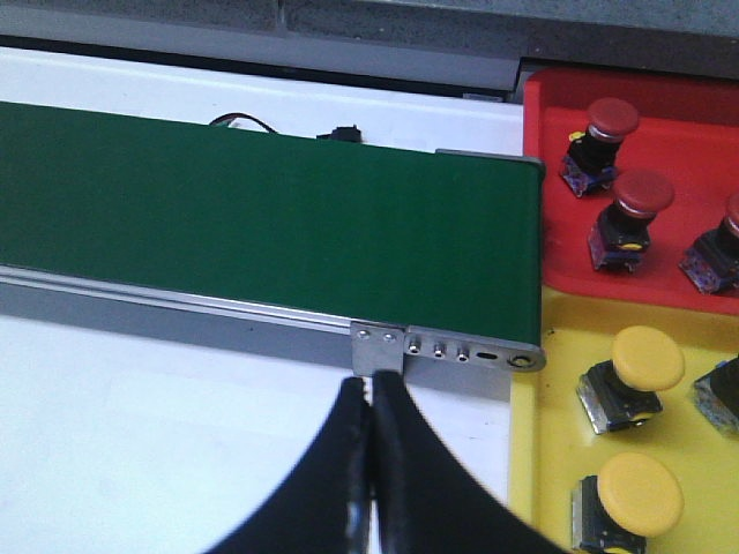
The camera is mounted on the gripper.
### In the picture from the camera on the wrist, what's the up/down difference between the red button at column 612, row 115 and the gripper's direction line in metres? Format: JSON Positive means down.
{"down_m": -0.025}

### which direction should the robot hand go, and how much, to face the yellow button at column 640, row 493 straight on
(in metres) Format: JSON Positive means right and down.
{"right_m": 0.123, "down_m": 0.122}

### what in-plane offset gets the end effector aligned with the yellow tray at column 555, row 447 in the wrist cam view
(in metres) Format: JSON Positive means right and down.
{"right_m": 0.113, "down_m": 0.159}

